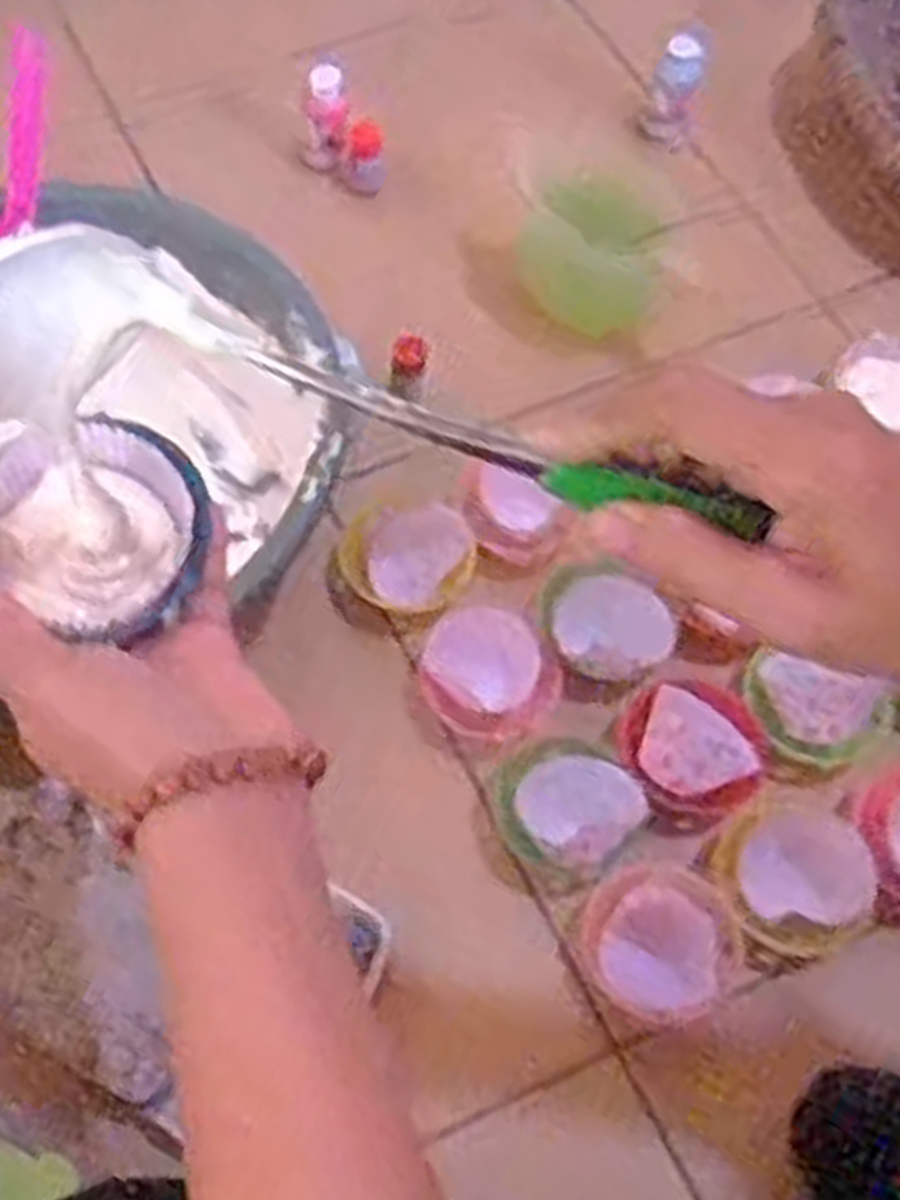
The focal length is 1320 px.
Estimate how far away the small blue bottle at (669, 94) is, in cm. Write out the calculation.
Endpoints: (692, 24), (656, 144)
Actual size: about 9.6 cm
Size in the image = sqrt((692 - 656)^2 + (144 - 24)^2) = 125 px
Distance = focal length * actual size / size in the image = 1320 * 9.6 / 125 = 101.4 cm
